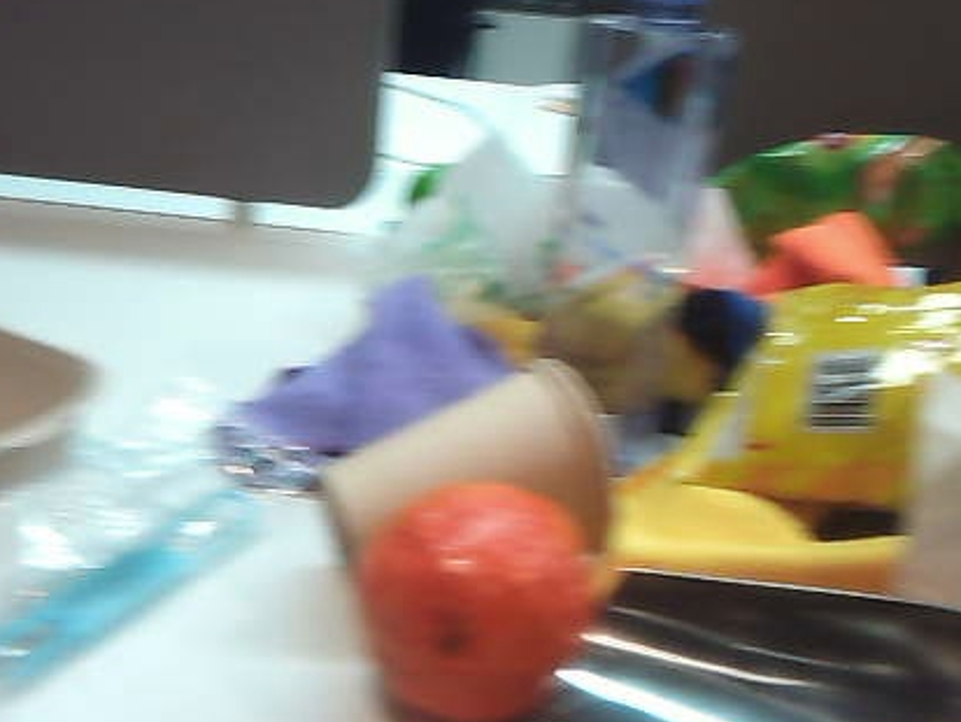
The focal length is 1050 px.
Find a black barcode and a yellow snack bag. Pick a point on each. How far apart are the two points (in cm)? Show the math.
Black barcode: pixel (843, 390), depth: about 41.4 cm
Yellow snack bag: pixel (948, 380), depth: about 38.6 cm
Offset across the image: about 2.9 cm
Depth offset = 41.4 - 38.6 = 2.8 cm
Straight-line distance = sqrt(offset across the image^2 + depth offset^2) = sqrt(2.9^2 + 2.8^2) = 4.0 cm
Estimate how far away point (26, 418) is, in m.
0.472
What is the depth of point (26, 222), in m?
0.776
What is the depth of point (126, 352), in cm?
59.2
